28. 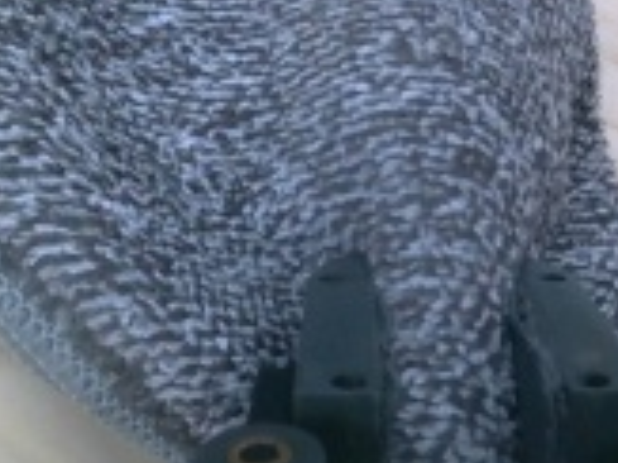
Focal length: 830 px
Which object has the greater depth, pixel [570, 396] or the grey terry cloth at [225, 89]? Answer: the grey terry cloth at [225, 89]
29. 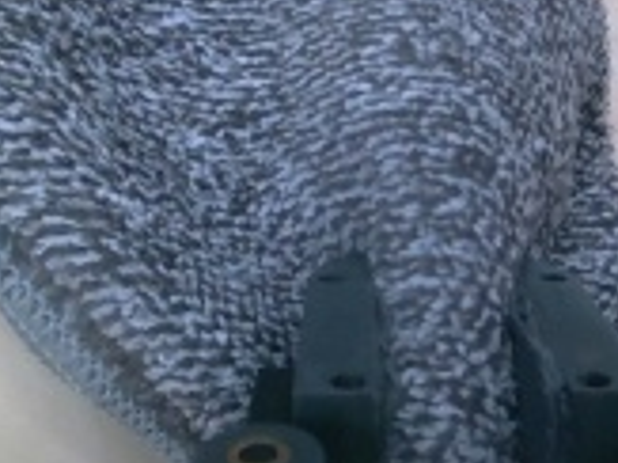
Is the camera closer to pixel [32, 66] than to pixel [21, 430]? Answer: yes
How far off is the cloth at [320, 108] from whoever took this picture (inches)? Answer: 4.1 inches
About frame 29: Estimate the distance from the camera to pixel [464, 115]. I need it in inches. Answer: 4.0 inches
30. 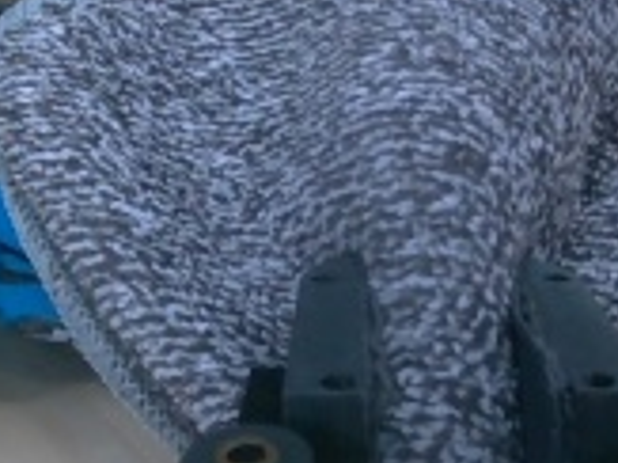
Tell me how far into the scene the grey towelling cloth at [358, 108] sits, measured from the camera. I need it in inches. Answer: 4.1 inches
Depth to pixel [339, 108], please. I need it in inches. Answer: 4.2 inches
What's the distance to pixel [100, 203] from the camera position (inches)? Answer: 4.0 inches
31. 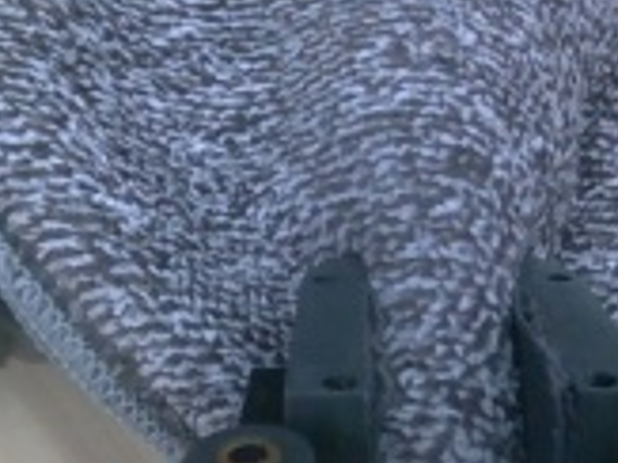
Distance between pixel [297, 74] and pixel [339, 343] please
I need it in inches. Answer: 1.7 inches
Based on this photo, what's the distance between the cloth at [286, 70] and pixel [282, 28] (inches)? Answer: 0.3 inches
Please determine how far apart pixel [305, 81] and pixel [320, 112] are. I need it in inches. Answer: 0.2 inches
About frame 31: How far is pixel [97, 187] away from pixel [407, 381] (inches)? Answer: 1.6 inches
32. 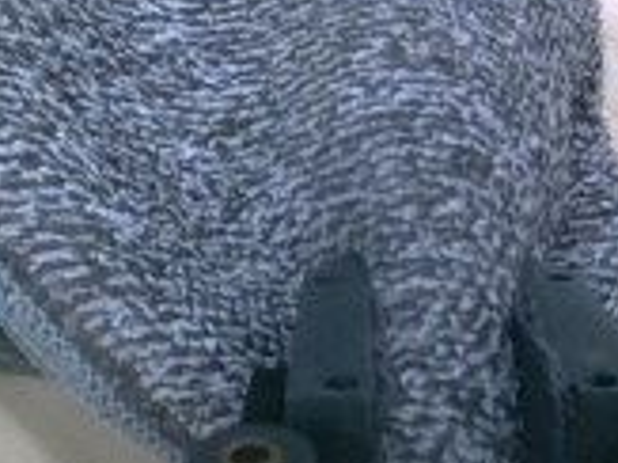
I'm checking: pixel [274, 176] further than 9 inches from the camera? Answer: no
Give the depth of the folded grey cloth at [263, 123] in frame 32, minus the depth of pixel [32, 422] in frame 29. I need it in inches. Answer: -1.3 inches
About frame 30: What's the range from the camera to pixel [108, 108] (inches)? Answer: 4.3 inches
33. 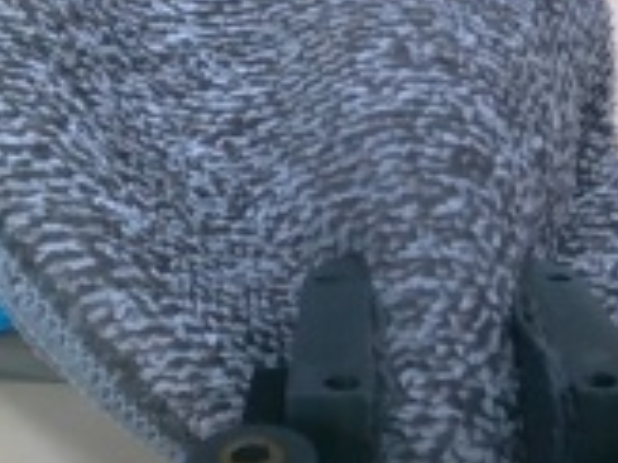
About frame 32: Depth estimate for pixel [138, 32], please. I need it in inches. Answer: 4.7 inches
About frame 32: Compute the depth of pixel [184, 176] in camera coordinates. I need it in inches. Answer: 4.3 inches
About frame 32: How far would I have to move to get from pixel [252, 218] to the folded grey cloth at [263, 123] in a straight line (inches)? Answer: 0.6 inches
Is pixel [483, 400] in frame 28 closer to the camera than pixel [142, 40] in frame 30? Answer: yes
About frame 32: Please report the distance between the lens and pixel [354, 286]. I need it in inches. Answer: 3.6 inches
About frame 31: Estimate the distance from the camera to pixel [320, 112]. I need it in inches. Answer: 4.0 inches
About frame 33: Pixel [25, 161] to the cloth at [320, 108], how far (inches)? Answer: 1.5 inches
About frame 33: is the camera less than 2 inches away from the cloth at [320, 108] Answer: no
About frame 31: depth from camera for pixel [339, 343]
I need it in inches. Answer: 3.0 inches
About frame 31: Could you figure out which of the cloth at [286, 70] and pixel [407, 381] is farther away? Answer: the cloth at [286, 70]
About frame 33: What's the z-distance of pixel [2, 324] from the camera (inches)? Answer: 5.6 inches
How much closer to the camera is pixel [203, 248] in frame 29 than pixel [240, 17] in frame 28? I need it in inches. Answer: 0.8 inches
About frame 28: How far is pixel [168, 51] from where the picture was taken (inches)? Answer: 4.4 inches
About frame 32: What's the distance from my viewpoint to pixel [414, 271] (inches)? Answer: 3.8 inches
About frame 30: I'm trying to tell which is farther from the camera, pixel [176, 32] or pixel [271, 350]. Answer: pixel [176, 32]
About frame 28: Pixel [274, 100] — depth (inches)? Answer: 4.3 inches
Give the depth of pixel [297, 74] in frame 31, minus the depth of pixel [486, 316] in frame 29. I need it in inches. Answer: 0.8 inches
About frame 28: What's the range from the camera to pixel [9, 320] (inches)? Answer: 3.8 inches
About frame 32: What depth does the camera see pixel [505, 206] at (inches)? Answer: 4.0 inches
